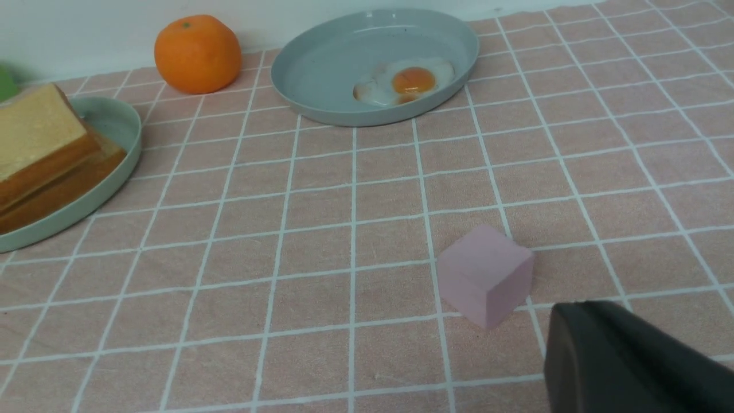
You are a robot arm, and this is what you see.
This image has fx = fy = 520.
Operator: Point to the pale pink cube. If it isn't there, say "unknown".
Robot: column 484, row 274
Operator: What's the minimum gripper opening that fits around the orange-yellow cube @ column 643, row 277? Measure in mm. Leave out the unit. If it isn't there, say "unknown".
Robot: unknown
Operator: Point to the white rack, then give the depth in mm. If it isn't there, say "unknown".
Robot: unknown
